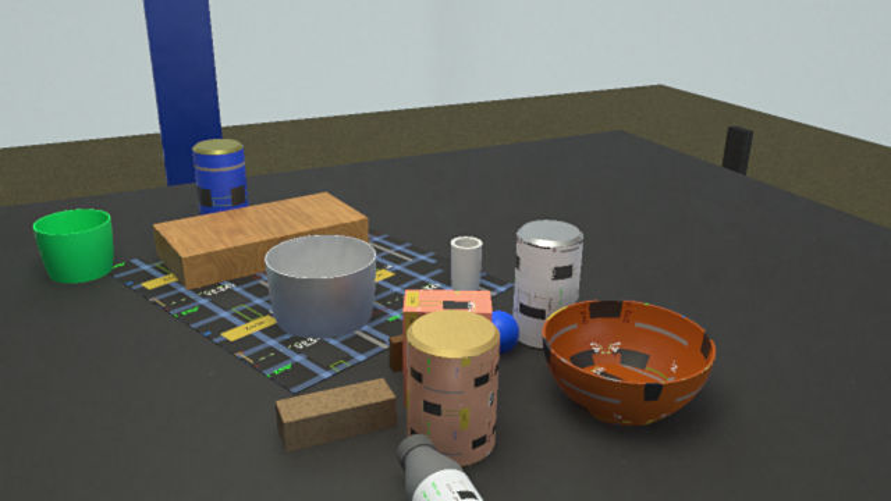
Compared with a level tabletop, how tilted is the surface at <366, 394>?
0 deg
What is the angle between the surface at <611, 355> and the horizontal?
51 deg
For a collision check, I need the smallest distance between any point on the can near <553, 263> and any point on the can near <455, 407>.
0.140 metres
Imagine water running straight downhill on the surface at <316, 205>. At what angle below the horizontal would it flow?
0 deg
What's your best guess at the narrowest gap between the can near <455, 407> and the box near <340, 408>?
0.015 metres
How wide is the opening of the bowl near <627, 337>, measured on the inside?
0.148 metres
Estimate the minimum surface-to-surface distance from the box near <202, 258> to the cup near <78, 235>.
0.050 metres
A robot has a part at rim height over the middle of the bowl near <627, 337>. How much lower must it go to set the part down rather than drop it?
0.057 metres
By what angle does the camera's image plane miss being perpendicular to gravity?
67 deg
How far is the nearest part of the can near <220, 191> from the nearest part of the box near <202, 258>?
0.010 metres
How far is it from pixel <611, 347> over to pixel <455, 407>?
0.232 metres
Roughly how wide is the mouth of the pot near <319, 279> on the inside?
0.115 metres
